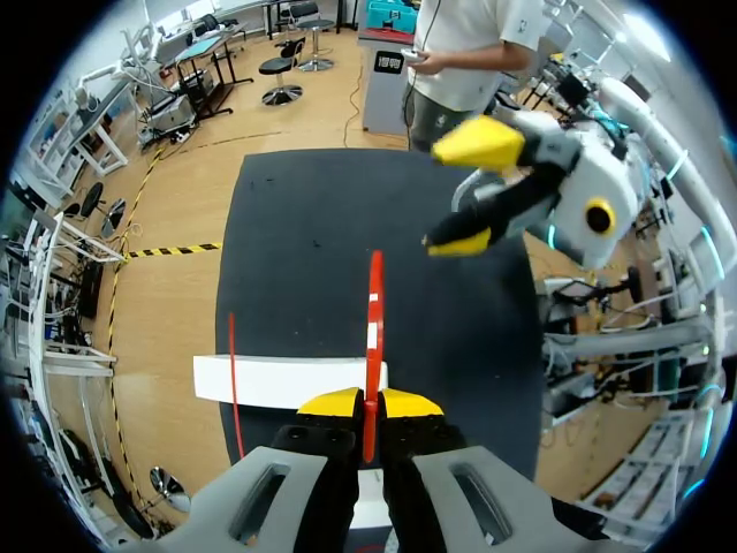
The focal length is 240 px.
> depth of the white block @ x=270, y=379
Maybe 28.0cm.
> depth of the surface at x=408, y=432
Maybe 6.6cm.
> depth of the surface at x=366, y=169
Maybe 50.6cm.
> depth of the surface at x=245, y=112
Maybe 144.6cm.
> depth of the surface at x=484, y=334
Maybe 44.8cm.
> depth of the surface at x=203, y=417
Maybe 93.4cm.
